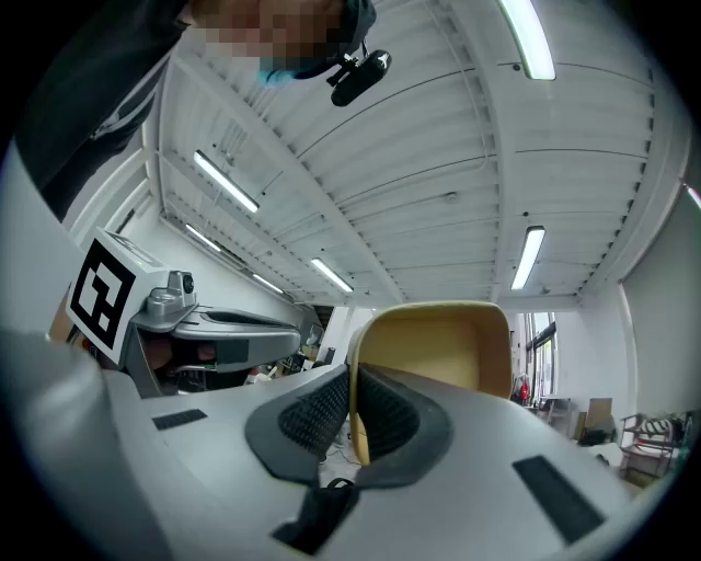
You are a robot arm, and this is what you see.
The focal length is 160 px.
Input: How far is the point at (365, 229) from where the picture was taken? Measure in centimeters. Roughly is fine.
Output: 285 centimeters
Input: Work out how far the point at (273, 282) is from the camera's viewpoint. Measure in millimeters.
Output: 6220 millimeters
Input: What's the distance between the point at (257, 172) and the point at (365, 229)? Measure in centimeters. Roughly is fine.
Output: 210 centimeters
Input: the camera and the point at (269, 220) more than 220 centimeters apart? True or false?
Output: True
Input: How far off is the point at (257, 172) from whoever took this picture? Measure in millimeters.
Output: 2265 millimeters
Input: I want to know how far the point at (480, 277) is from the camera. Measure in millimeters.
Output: 3003 millimeters
